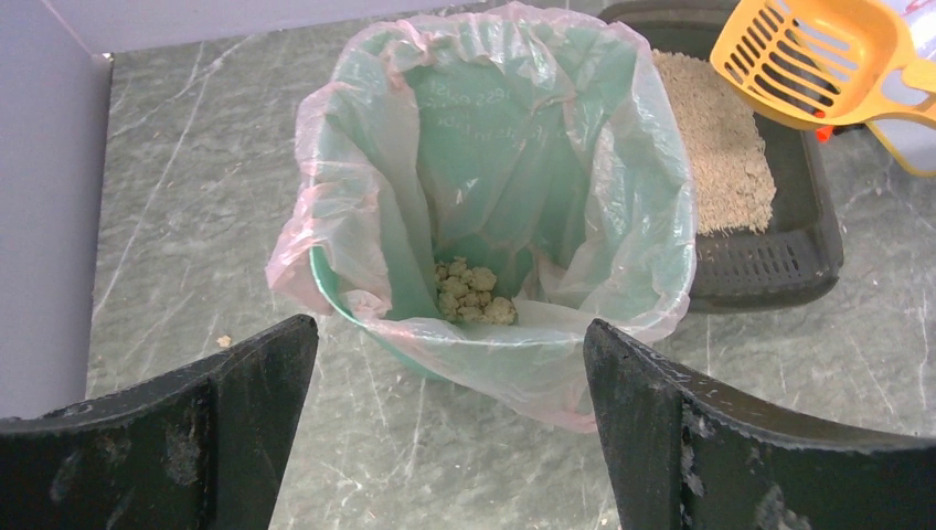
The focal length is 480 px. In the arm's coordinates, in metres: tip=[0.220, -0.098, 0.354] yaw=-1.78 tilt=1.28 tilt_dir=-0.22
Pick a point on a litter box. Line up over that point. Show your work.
Litter box: pixel (772, 269)
Going straight down, the gripper lands at: (446, 377)
Offset right in the picture ≈ 0.303 m
Offset up in the picture ≈ 0.132 m
Picture right, in the arm's axes = (cos(yaw), sin(yaw)) = (cos(-1.78), sin(-1.78)) = (-0.208, -0.978)
Picture up, in the arm's axes = (-sin(yaw), cos(yaw)) = (0.978, -0.208)
Move = offset right × picture right + offset up × picture up = 0.303 × (-0.208, -0.978) + 0.132 × (0.978, -0.208) = (0.066, -0.324) m
New position = tip + move = (0.220, -0.098) + (0.066, -0.324) = (0.286, -0.422) m
Length of the move = √(0.066² + (-0.324)²) = 0.331 m
Already lined up (within 0.02 m)? 0.331 ≥ 0.02, so no
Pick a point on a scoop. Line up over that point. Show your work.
Scoop: pixel (807, 54)
Going straight down, the gripper lands at: (446, 377)
Offset right in the picture ≈ 0.248 m
Offset up in the picture ≈ 0.229 m
Picture right, in the arm's axes = (cos(yaw), sin(yaw)) = (cos(-1.78), sin(-1.78)) = (-0.208, -0.978)
Picture up, in the arm's axes = (-sin(yaw), cos(yaw)) = (0.978, -0.208)
Move = offset right × picture right + offset up × picture up = 0.248 × (-0.208, -0.978) + 0.229 × (0.978, -0.208) = (0.172, -0.290) m
New position = tip + move = (0.220, -0.098) + (0.172, -0.290) = (0.392, -0.388) m
Length of the move = √(0.172² + (-0.290)²) = 0.337 m
Already lined up (within 0.02 m)? 0.337 ≥ 0.02, so no
